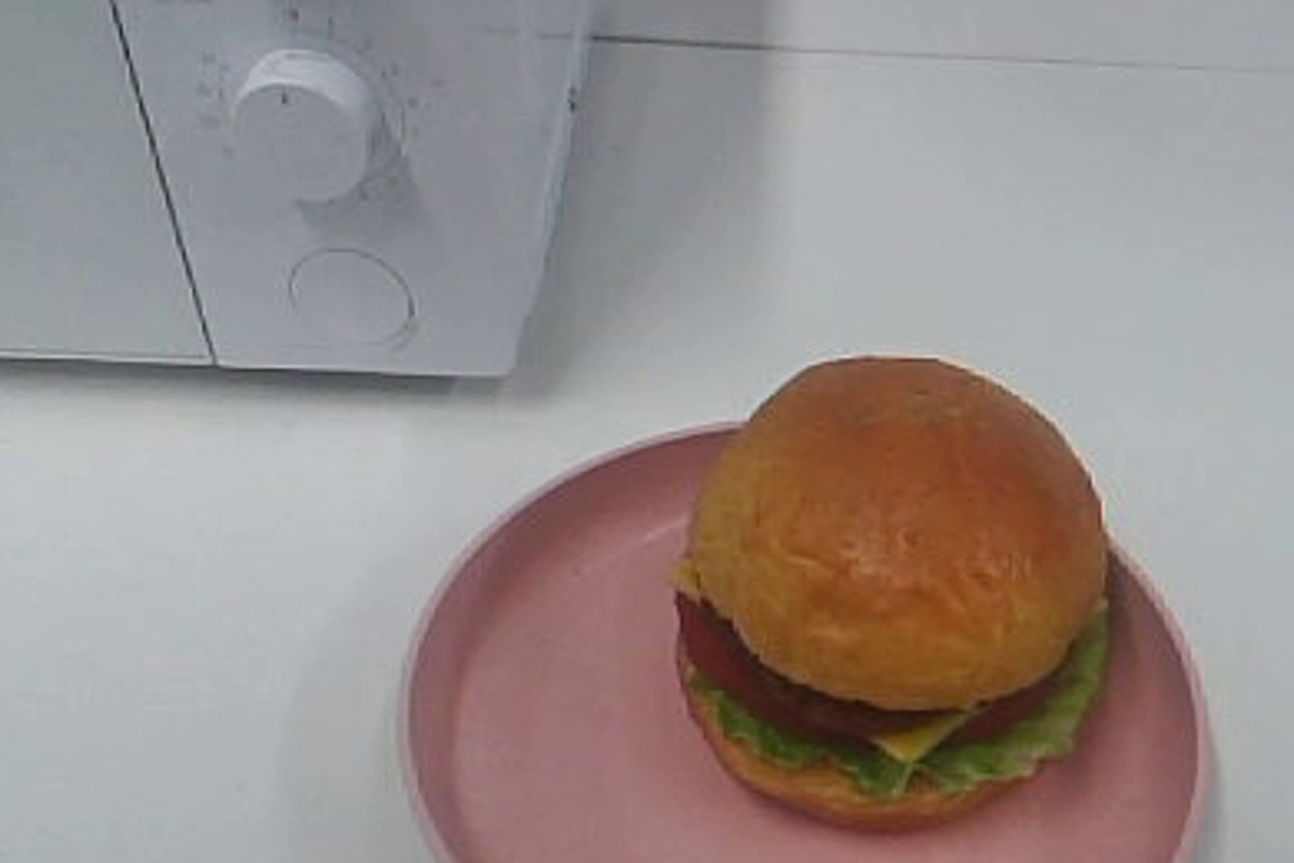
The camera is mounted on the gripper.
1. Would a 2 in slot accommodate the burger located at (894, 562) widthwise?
no
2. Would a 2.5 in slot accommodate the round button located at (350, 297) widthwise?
yes
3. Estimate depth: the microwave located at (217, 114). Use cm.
45.8 cm.
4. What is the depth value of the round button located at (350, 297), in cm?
Approximately 50.3 cm.
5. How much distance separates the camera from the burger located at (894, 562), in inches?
About 15.1 in.
